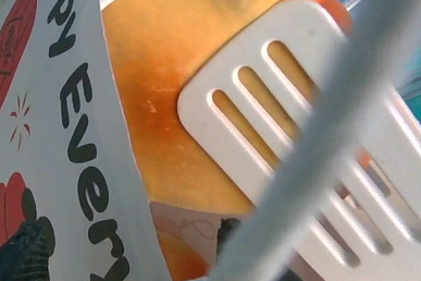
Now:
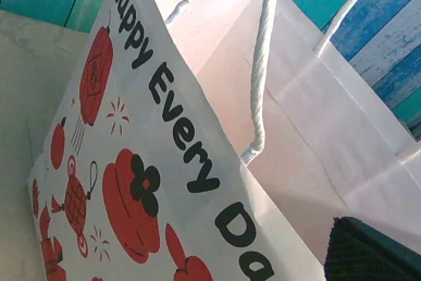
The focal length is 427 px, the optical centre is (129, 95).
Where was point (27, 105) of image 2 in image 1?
out of view
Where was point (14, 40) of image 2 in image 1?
out of view
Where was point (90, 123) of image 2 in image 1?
out of view
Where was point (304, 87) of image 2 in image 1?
hidden
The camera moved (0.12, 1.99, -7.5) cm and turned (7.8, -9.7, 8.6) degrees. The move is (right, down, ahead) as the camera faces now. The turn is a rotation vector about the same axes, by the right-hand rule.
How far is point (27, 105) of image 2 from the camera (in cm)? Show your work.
Match in image 1: out of view, so can't triangulate
Depth ≈ 47.4 cm
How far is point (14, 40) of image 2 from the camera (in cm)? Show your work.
Match in image 1: out of view, so can't triangulate
Depth ≈ 53.3 cm
